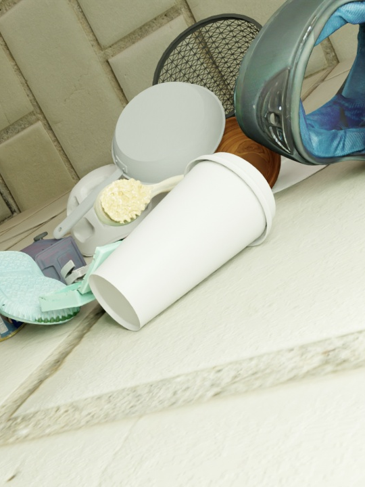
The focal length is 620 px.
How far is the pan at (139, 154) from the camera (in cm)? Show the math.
Edge pixels: (54, 229), (219, 141)
Physical size parallel to the image plane ~ 30.8 cm
Size in the image = sqrt((219 - 54)**2 + (229 - 141)**2) = 187 px
Depth = focal length * physical size / size in the image = 620 * 30.8 / 187 = 102.1 cm
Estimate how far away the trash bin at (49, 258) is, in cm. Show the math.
Edge pixels: (37, 235), (80, 279)
Physical size parallel to the image plane ~ 10.9 cm
Size in the image = sqrt((80 - 37)**2 + (279 - 235)**2) = 62 px
Depth = focal length * physical size / size in the image = 620 * 10.9 / 62 = 109.0 cm
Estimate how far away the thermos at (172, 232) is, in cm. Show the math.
Edge pixels: (257, 169), (118, 323)
Physical size parallel to the image plane ~ 24.4 cm
Size in the image = sqrt((257 - 118)**2 + (323 - 169)**2) = 207 px
Depth = focal length * physical size / size in the image = 620 * 24.4 / 207 = 73.1 cm
